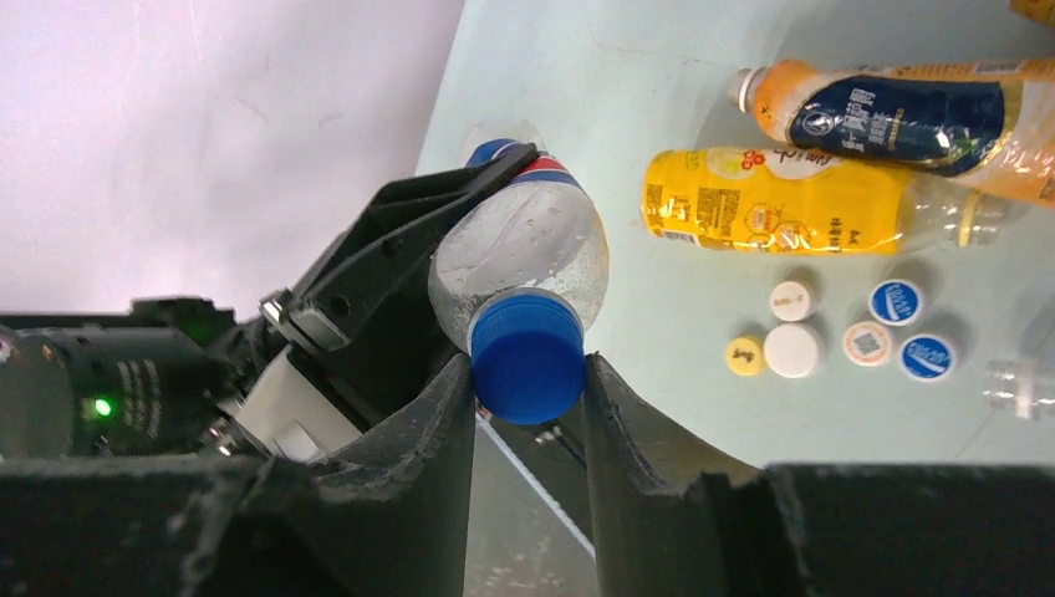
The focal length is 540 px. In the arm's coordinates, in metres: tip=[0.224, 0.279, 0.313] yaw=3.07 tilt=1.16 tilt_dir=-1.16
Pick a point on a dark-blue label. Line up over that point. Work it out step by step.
Dark-blue label: pixel (917, 123)
Where the gripper would land: (861, 344)
Error right in the image ≈ 0.046 m
Error up in the image ≈ 0.122 m
Image right, in the arm's axes = (cos(yaw), sin(yaw)) = (cos(3.07), sin(3.07)) = (-0.997, 0.072)
Image up, in the arm's axes = (-sin(yaw), cos(yaw)) = (-0.072, -0.997)
Move = error right × image right + error up × image up = 0.046 × (-0.997, 0.072) + 0.122 × (-0.072, -0.997) = (-0.055, -0.118) m
Goal = tip + move = (0.224, 0.279) + (-0.055, -0.118) = (0.169, 0.161) m
Length of the move = √((-0.055)² + (-0.118)²) = 0.130 m
Already lined up (within 0.02 m)? 0.130 ≥ 0.02, so no
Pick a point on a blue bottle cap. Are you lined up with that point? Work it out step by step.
Blue bottle cap: pixel (525, 336)
Where the gripper would land: (861, 344)
Error right in the image ≈ 0.016 m, ignoring height (the point only appears left of the landing spot because of the viewpoint)
Error up in the image ≈ 0.007 m
Image right, in the arm's axes = (cos(yaw), sin(yaw)) = (cos(3.07), sin(3.07)) = (-0.997, 0.072)
Image up, in the arm's axes = (-sin(yaw), cos(yaw)) = (-0.072, -0.997)
Move = error right × image right + error up × image up = 0.016 × (-0.997, 0.072) + 0.007 × (-0.072, -0.997) = (-0.016, -0.006) m
Goal = tip + move = (0.224, 0.279) + (-0.016, -0.006) = (0.208, 0.273) m
Length of the move = √((-0.016)² + (-0.006)²) = 0.017 m
Lined up (within 0.02 m)? 0.017 < 0.02, so yes
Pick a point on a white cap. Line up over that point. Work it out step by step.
White cap: pixel (793, 341)
Where the gripper would land: (861, 344)
Error right in the image ≈ -0.044 m
Error up in the image ≈ 0.002 m
Image right, in the arm's axes = (cos(yaw), sin(yaw)) = (cos(3.07), sin(3.07)) = (-0.997, 0.072)
Image up, in the arm's axes = (-sin(yaw), cos(yaw)) = (-0.072, -0.997)
Move = error right × image right + error up × image up = -0.044 × (-0.997, 0.072) + 0.002 × (-0.072, -0.997) = (0.044, -0.005) m
Goal = tip + move = (0.224, 0.279) + (0.044, -0.005) = (0.268, 0.274) m
Length of the move = √(0.044² + (-0.005)²) = 0.044 m
Already lined up (within 0.02 m)? 0.044 ≥ 0.02, so no
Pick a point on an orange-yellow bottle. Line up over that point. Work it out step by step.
Orange-yellow bottle: pixel (964, 124)
Where the gripper would land: (861, 344)
Error right in the image ≈ 0.066 m
Error up in the image ≈ 0.115 m
Image right, in the arm's axes = (cos(yaw), sin(yaw)) = (cos(3.07), sin(3.07)) = (-0.997, 0.072)
Image up, in the arm's axes = (-sin(yaw), cos(yaw)) = (-0.072, -0.997)
Move = error right × image right + error up × image up = 0.066 × (-0.997, 0.072) + 0.115 × (-0.072, -0.997) = (-0.074, -0.110) m
Goal = tip + move = (0.224, 0.279) + (-0.074, -0.110) = (0.150, 0.169) m
Length of the move = √((-0.074)² + (-0.110)²) = 0.133 m
Already lined up (within 0.02 m)? 0.133 ≥ 0.02, so no
